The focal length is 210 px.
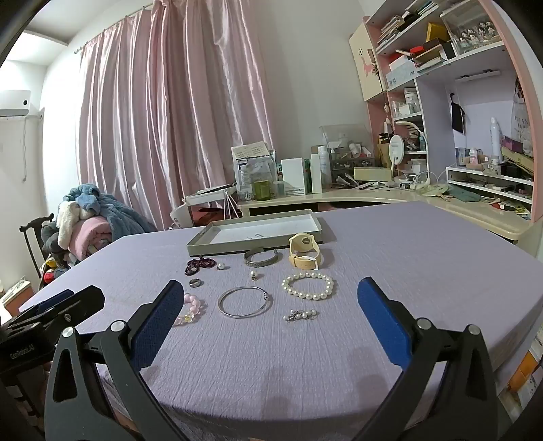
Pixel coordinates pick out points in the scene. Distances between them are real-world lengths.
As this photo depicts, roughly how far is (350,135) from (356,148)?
94mm

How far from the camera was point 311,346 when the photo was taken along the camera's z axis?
0.594 feet

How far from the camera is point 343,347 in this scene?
0.171 meters

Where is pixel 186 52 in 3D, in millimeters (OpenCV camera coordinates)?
(-588, -1166, 1011)

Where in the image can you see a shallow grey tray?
(204, 246)

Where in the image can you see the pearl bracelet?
(308, 286)

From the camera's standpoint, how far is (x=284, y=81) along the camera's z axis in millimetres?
1172

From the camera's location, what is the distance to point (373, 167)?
117.2 cm

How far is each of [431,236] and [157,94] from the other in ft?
5.257

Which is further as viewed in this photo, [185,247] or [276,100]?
[276,100]

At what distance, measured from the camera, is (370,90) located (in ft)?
3.537

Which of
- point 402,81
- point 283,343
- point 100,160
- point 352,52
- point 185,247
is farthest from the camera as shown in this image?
point 100,160

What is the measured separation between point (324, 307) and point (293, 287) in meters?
0.064

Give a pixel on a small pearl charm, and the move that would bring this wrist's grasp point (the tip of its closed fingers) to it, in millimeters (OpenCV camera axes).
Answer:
[300,315], offset (34, 76, 99)

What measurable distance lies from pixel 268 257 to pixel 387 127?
4.435 ft

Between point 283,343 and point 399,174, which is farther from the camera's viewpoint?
point 399,174

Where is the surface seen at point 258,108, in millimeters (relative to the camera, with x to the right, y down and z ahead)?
(-79, -707, 1177)

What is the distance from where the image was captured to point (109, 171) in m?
1.240

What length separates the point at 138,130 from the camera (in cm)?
115.9

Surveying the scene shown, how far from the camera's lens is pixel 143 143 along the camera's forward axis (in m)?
1.186

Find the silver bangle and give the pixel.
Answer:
[245,302]
